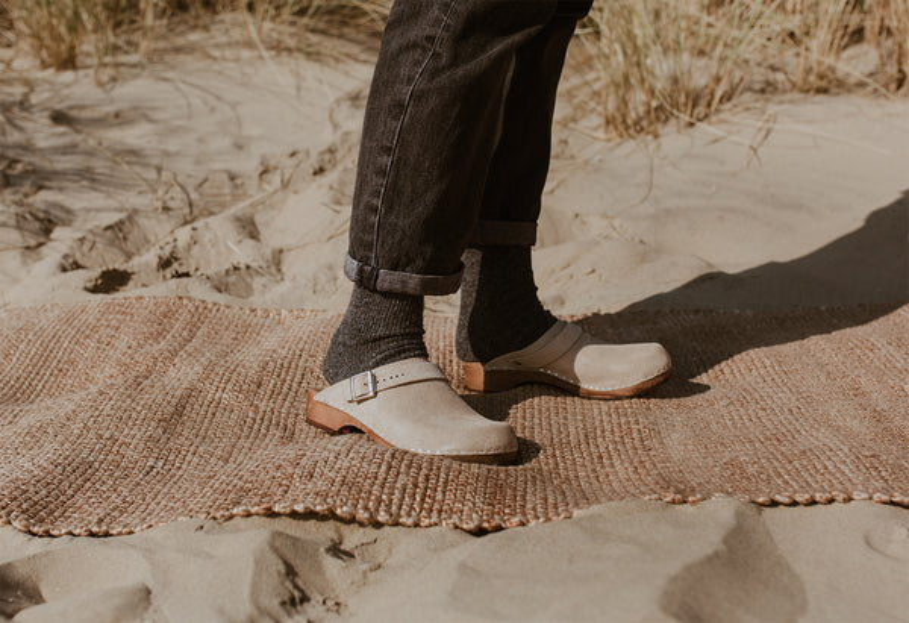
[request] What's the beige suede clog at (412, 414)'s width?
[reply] 0.11 m
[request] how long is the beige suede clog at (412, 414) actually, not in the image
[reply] 0.26 m
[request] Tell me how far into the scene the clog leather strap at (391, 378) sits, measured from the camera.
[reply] 1.84 m
